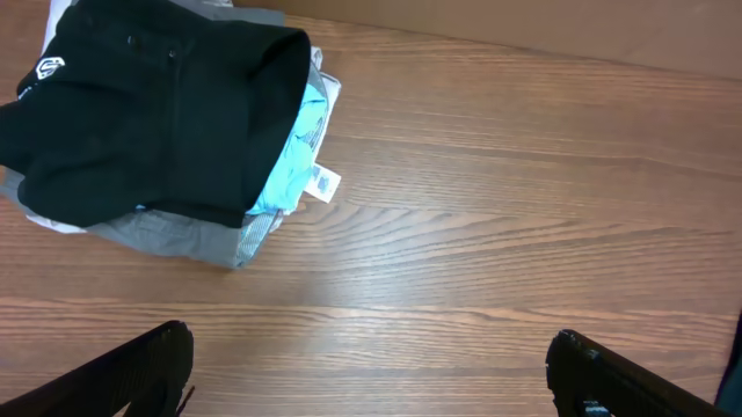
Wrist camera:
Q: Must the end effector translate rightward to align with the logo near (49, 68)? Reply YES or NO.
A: NO
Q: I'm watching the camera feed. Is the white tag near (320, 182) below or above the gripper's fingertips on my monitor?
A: above
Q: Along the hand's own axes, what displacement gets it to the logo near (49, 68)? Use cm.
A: left: 26.2 cm, up: 4.1 cm, forward: 25.1 cm
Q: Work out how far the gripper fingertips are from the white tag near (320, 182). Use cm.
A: approx. 37.9 cm
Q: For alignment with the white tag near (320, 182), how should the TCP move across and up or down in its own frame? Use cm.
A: left: 6.4 cm, down: 10.2 cm
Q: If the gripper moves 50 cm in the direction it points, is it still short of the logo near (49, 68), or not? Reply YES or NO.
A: NO
